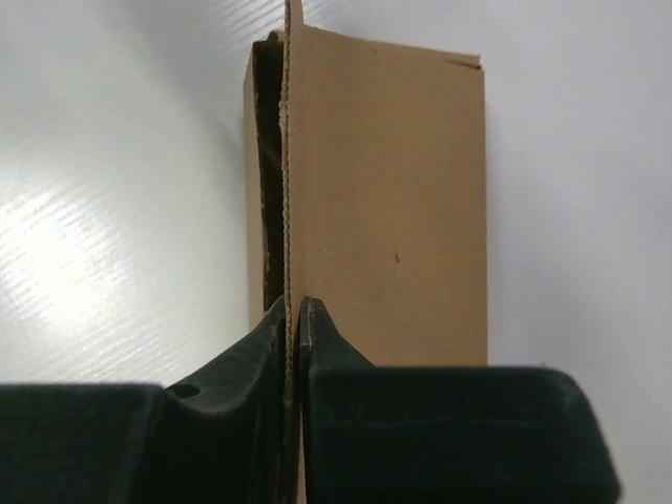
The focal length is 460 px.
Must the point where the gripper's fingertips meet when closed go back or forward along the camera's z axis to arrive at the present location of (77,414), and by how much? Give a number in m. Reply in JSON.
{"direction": "back", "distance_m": 0.118}

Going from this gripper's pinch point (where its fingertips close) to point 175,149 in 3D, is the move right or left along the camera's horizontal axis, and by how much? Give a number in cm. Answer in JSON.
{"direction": "left", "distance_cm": 6.7}

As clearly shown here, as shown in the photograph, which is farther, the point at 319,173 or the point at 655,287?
the point at 655,287

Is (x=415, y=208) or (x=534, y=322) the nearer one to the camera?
(x=415, y=208)

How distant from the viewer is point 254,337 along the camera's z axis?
0.103 metres

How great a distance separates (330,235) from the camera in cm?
15.2

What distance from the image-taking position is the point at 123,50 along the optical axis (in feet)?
0.702

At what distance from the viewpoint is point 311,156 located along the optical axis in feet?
0.495

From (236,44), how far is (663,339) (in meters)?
0.288

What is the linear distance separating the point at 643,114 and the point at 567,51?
0.058 m

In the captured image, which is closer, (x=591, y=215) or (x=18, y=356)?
(x=18, y=356)

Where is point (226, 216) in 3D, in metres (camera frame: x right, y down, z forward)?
(-0.055, -0.017, 0.225)

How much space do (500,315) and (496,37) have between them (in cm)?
15.1

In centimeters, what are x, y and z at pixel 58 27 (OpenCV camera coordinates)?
(-13.2, -10.6, 20.8)

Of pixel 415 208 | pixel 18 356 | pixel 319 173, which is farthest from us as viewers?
pixel 18 356

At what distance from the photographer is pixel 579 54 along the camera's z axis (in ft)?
0.839

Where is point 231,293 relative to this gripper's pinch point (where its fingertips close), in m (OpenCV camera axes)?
(-0.041, 0.003, 0.077)

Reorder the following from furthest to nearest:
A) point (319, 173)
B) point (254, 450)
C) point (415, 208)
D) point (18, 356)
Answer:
point (18, 356)
point (415, 208)
point (319, 173)
point (254, 450)

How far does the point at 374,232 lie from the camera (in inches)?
6.39

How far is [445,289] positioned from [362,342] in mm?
42

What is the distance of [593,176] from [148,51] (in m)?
0.245

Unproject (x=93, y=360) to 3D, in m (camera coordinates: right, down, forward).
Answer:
(-0.117, 0.053, 0.215)

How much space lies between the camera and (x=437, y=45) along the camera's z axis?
24.1 centimetres

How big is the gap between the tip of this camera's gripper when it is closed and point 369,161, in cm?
5.8

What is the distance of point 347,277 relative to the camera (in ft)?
0.509

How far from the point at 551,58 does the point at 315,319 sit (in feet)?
0.730

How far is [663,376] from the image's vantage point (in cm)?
27.1
